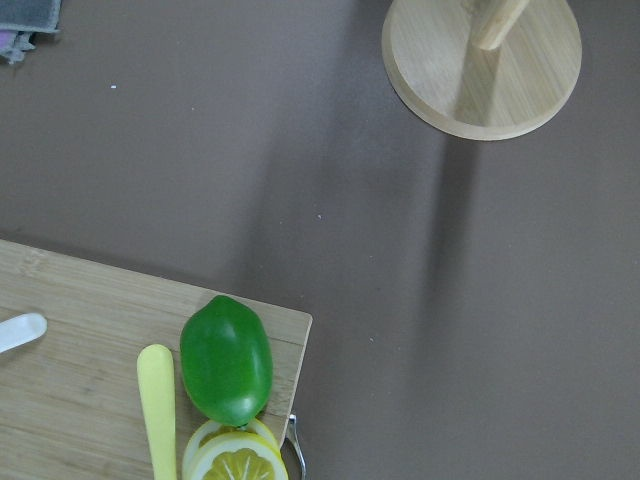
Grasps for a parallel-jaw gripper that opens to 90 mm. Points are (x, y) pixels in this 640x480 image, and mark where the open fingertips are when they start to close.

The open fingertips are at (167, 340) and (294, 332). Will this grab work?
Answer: Yes

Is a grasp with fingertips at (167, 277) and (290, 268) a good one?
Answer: No

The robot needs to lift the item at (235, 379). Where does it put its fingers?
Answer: [[171, 361], [290, 354]]

